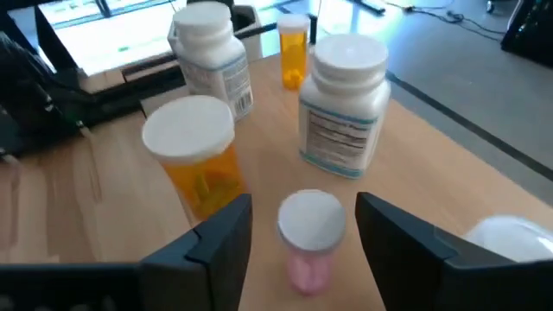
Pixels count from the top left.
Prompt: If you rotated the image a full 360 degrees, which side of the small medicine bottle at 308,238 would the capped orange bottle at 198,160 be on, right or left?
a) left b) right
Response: a

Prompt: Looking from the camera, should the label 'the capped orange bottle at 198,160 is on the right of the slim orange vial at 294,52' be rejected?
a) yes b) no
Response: a

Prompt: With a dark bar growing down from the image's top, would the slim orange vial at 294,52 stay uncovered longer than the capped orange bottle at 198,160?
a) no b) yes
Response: a

